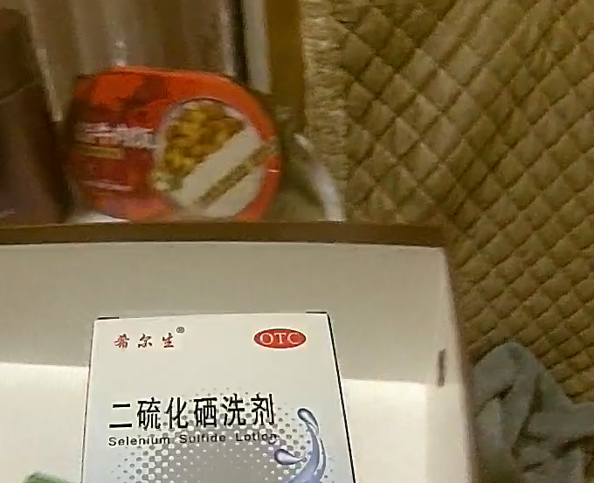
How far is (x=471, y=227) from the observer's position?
2.086 ft

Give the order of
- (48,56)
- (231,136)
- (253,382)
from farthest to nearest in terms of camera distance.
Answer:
(48,56), (231,136), (253,382)

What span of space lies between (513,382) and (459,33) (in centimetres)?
35.3

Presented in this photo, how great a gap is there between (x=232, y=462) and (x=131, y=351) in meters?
0.035

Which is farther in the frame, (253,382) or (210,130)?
(210,130)

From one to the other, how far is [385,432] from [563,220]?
37.2 centimetres

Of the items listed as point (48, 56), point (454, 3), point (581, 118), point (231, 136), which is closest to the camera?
point (231, 136)

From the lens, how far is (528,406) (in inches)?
24.83

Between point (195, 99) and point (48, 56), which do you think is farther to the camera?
point (48, 56)

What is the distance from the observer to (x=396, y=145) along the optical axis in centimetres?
58.6

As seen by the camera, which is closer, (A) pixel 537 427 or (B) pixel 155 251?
(B) pixel 155 251

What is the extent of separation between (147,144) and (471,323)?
0.391 metres

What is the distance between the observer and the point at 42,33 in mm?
1318

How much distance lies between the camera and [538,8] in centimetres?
53.7

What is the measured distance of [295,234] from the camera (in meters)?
0.338

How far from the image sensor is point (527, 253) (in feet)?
2.147

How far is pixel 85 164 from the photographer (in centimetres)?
55.1

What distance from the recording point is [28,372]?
16.25 inches

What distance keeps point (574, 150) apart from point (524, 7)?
0.490 ft

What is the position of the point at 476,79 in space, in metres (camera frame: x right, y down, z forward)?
(0.160, -0.147, 0.558)

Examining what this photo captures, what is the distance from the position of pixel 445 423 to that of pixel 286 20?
1.344 feet

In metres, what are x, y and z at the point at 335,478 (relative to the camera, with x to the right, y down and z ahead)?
(0.008, 0.046, 0.122)

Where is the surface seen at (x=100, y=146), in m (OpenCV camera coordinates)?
(-0.164, -0.084, 0.538)
